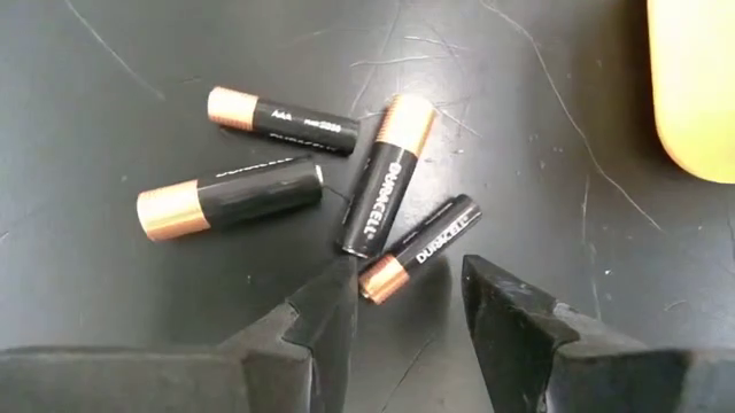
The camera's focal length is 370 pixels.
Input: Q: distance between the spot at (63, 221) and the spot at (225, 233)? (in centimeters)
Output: Roughly 4.6 centimeters.
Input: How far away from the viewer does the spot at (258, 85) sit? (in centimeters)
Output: Roughly 11.6 centimeters from the viewpoint.
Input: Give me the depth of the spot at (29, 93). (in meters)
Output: It's about 0.108 meters away.
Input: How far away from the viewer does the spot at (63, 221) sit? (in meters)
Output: That's 0.108 meters.
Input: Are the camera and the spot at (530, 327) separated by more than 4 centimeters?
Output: Yes
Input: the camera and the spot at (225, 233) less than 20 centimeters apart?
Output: Yes
